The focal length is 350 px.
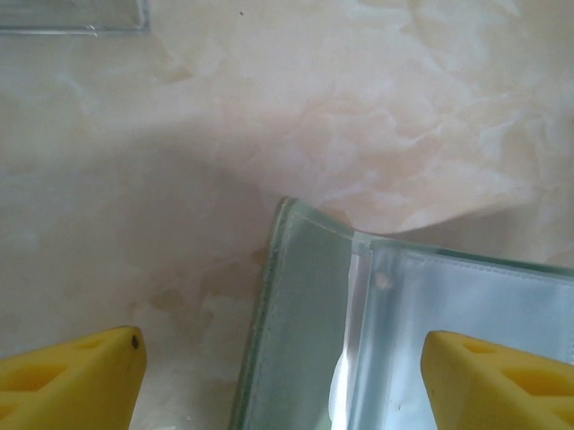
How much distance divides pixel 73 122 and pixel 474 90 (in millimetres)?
157

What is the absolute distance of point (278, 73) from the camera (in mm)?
129

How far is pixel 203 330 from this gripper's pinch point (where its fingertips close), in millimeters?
37

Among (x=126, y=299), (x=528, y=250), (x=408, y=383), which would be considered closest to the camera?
(x=126, y=299)

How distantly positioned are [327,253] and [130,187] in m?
0.072

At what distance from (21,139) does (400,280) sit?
13.9 centimetres

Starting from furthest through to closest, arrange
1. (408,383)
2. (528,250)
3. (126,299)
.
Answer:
(528,250), (408,383), (126,299)

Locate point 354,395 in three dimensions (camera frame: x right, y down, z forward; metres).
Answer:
(0.027, 0.066, 0.129)

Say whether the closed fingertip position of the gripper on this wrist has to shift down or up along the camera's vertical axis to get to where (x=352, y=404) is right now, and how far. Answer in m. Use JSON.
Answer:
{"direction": "down", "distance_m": 0.034}

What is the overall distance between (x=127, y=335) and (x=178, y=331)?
3.4 cm

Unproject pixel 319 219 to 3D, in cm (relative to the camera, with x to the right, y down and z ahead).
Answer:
(1.4, 0.0, 13.1)

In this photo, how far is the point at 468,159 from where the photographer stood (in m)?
0.148

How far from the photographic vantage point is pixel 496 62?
15.4 centimetres

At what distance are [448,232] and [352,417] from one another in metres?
0.082

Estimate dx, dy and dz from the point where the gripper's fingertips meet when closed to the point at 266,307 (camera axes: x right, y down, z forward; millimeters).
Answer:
(-6, -3, 30)

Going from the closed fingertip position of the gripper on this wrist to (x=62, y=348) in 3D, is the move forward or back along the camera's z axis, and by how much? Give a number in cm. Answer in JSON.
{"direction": "back", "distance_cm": 1.7}

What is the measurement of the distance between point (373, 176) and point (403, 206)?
1.7cm

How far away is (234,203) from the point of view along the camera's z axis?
12.3cm

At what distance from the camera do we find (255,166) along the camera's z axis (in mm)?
126

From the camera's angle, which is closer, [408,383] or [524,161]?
[408,383]

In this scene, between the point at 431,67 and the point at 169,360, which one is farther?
the point at 431,67

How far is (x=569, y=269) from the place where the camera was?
15.8cm

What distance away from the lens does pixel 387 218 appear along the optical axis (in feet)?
0.453

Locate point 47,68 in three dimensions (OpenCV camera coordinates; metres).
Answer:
(-0.074, -0.047, 0.111)

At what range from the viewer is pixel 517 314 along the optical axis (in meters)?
0.147

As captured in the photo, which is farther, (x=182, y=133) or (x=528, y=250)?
(x=528, y=250)

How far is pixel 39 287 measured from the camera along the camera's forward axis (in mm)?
108
